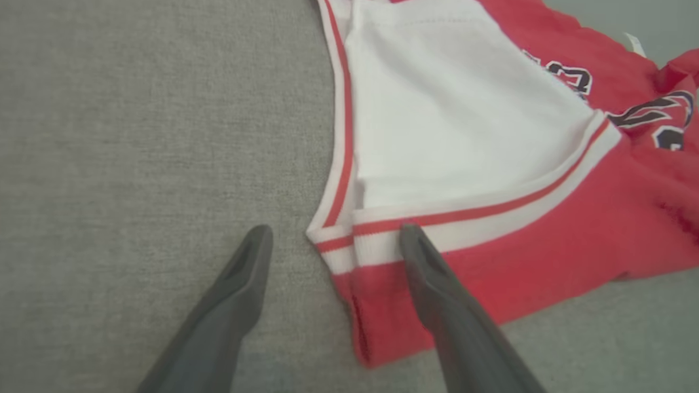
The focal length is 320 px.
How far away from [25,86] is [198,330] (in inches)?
3.92

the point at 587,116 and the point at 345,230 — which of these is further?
the point at 587,116

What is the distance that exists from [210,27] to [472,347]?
0.495ft

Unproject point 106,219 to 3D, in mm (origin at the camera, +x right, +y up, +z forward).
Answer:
(-69, -7, 88)

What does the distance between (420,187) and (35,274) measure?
0.401ft

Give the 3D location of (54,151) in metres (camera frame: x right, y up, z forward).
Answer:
(-0.087, 0.013, 0.091)

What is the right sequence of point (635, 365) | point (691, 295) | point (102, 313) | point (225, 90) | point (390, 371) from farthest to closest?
point (691, 295)
point (635, 365)
point (225, 90)
point (390, 371)
point (102, 313)

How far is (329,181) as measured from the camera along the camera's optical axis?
0.388 feet

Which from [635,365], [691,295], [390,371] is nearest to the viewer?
[390,371]

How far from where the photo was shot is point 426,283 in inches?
3.20

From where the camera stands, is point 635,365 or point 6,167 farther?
point 635,365

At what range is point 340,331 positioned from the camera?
0.099 m

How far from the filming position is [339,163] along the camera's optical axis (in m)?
0.122

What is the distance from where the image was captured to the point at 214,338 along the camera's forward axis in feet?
0.214

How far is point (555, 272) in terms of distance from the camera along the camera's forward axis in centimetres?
13.6

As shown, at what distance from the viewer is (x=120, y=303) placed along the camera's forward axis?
81 millimetres

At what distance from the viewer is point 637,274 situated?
0.159 metres

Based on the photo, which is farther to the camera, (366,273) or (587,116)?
(587,116)

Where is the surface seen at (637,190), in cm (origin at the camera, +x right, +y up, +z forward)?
(15.1, 0.3, 16.7)

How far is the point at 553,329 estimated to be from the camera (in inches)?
5.26

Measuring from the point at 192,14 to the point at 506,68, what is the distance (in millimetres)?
143

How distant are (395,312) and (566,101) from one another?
13.7 centimetres

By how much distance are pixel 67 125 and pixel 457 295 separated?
0.123 metres
